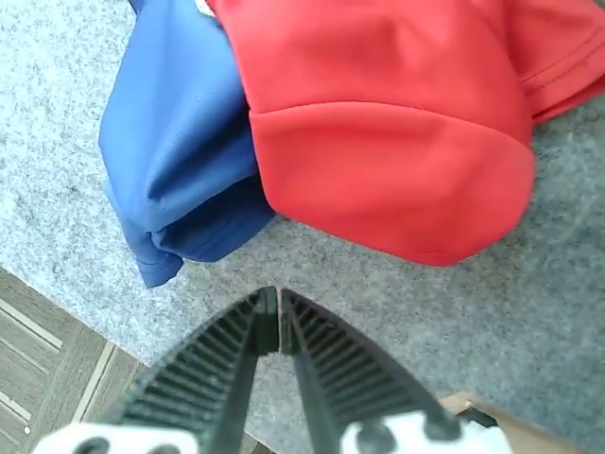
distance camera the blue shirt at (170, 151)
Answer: 14.2 cm
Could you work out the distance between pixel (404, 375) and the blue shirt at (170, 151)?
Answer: 10.1 cm
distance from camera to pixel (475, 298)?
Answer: 22.2 cm
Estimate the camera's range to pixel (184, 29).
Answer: 15.7 cm
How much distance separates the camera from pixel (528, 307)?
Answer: 21.6 cm
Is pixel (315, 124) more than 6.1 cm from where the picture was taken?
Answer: yes
